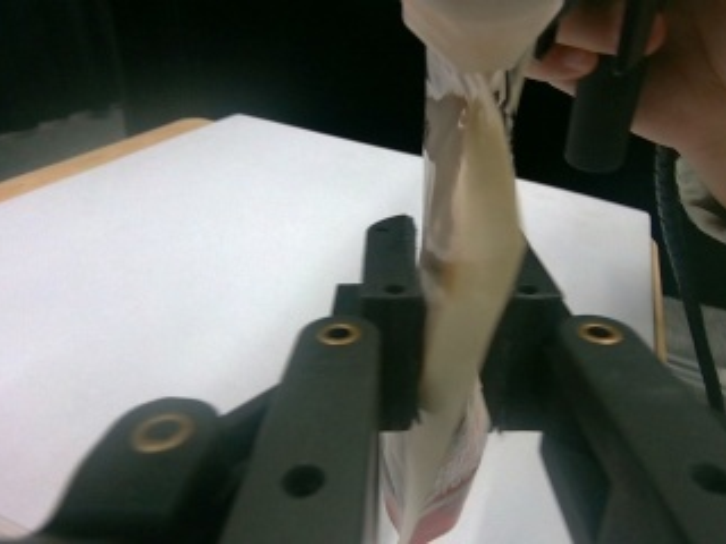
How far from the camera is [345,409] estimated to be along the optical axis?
0.06 m

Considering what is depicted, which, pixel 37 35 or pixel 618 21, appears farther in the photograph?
pixel 37 35

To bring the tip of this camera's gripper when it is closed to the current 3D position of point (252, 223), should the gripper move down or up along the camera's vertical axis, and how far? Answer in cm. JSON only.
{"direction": "up", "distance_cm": 3.6}

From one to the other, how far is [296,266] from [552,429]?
0.31 metres

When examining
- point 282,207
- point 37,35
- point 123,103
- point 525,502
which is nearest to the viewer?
point 525,502

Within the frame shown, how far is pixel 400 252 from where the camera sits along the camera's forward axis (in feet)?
0.32

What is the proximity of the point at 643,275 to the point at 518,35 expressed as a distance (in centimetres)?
38.9

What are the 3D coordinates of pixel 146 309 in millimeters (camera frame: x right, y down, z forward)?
(-136, 24, 324)

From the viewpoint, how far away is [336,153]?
1.849ft

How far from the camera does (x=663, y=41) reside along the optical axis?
0.19 metres

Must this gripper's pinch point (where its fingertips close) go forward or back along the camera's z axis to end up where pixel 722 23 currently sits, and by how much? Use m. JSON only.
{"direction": "forward", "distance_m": 0.065}

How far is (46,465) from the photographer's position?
9.12 inches

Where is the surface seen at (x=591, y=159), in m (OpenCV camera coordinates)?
(0.097, -0.048, 0.201)

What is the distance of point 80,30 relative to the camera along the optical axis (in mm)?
2123

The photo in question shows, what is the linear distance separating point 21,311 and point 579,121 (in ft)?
1.08

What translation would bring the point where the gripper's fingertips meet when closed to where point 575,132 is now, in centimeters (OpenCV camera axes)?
(7.6, -5.5, 9.5)

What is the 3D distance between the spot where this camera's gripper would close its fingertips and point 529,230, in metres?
0.37

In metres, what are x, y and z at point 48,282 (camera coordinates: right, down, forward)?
(-0.206, 0.007, 0.342)

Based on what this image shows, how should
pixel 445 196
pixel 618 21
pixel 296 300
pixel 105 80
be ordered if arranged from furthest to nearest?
pixel 105 80 → pixel 296 300 → pixel 618 21 → pixel 445 196

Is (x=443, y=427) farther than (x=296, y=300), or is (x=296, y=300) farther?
(x=296, y=300)

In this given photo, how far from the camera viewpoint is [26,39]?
6.487ft

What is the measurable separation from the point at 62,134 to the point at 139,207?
2.11 m

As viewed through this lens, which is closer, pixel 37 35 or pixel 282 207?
pixel 282 207

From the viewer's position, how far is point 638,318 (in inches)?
13.60

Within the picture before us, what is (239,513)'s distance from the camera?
0.05 metres

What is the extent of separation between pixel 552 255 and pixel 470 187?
1.203ft

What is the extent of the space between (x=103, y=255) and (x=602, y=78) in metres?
0.34
